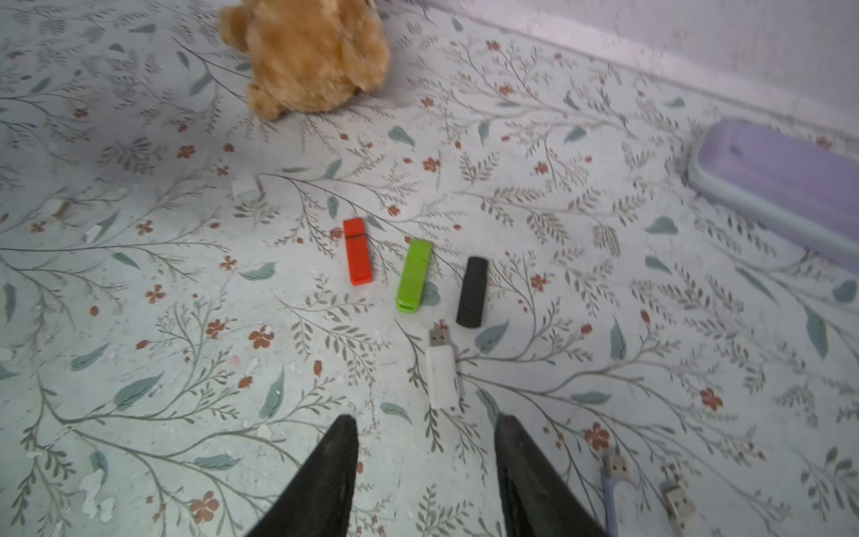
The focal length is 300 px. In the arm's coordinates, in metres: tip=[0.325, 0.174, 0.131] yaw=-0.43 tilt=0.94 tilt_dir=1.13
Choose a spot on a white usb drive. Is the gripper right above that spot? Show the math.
White usb drive: pixel (441, 374)
Where the gripper would land: (425, 431)
Gap right in the picture ≈ 0.010 m
Gap up in the picture ≈ 0.033 m
Picture right, in the arm's axes = (cos(yaw), sin(yaw)) = (cos(-0.43), sin(-0.43)) = (0.909, -0.417)
Picture up, in the arm's axes = (-sin(yaw), cos(yaw)) = (0.417, 0.909)
Move = gap right · picture right + gap up · picture up = 0.010 · (0.909, -0.417) + 0.033 · (0.417, 0.909) = (0.023, 0.026) m
New position = tip + move = (0.325, 0.174) + (0.023, 0.026) = (0.348, 0.200) m
Length of the move = √(0.023² + 0.026²) = 0.035 m
Lined up (within 0.02 m)? 0.035 ≥ 0.02, so no
